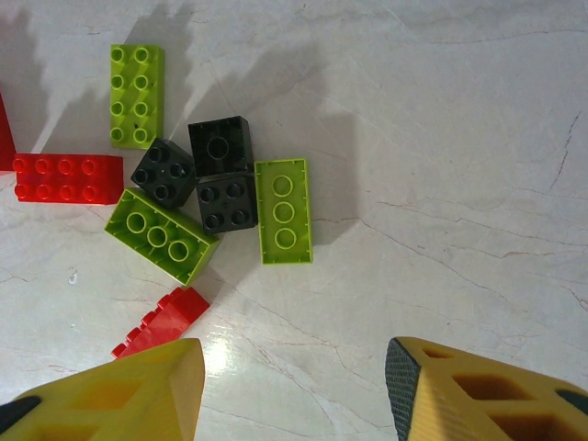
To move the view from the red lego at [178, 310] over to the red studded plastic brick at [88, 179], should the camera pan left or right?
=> left
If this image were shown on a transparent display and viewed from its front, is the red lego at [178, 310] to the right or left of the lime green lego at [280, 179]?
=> left
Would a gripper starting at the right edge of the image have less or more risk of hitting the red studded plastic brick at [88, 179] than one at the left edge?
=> less
